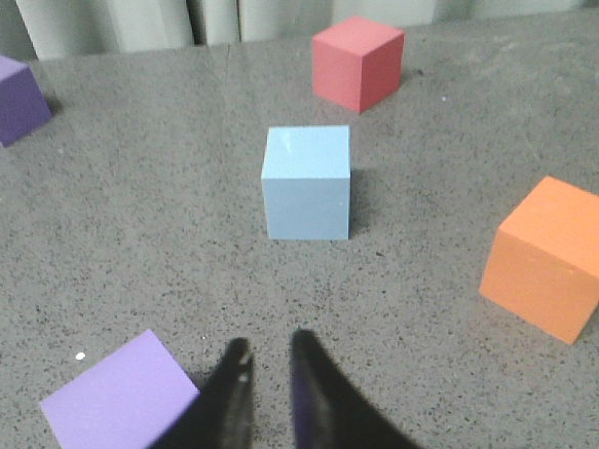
the orange cube at <545, 257> distance along gripper axis (cm): 15.8
up-down alignment to the lilac cube at <118, 406>, tool frame (cm): down by 8.5
the lilac cube at <118, 406> side relative to gripper (left/right): left
range to the lilac cube at <118, 406> (cm): 23.5
side shift to align with the orange cube at <545, 257> (cm): right by 14.6
